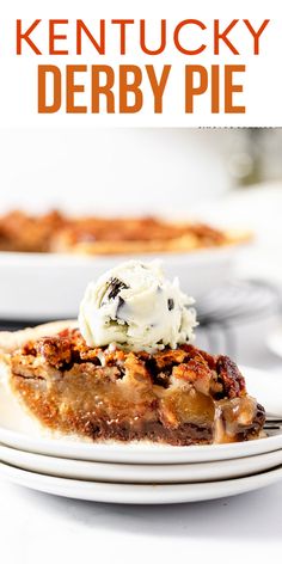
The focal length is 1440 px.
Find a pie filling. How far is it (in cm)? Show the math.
Location: (135, 393)
Edges: (13, 374), (264, 415)
Span in the image = √((264 − 13)² + (415 − 374)²) = 254 px
Real span ≈ 10.8 cm
Depth = focal length × real span / span in the image = 1440 × 10.8 / 254 = 61.2 cm
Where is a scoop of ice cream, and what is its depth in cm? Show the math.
Location: (136, 310)
Edges: (80, 306), (195, 313)
Span in the image = √((195 − 80)² + (313 − 306)²) = 115 px
Real span ≈ 5.0 cm
Depth = focal length × real span / span in the image = 1440 × 5.0 / 115 = 62.6 cm
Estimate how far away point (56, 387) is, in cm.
62.0
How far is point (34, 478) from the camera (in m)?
0.571
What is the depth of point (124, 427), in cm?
61.3
